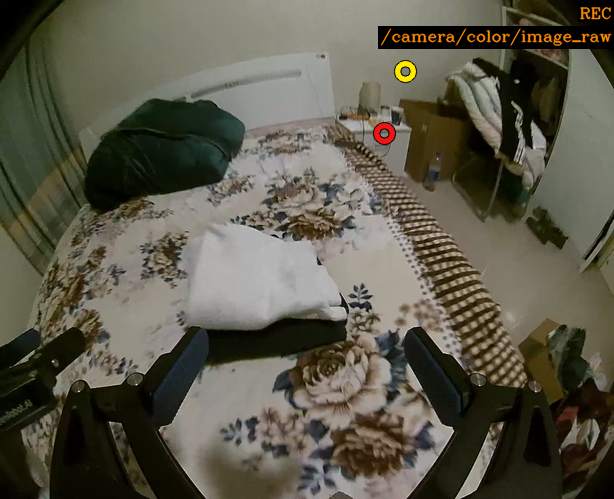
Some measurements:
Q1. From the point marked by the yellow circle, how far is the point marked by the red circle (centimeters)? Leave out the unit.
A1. 66.5

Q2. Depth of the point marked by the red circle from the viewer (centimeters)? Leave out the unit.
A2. 118.7

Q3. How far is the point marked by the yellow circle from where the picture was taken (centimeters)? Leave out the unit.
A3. 117.5

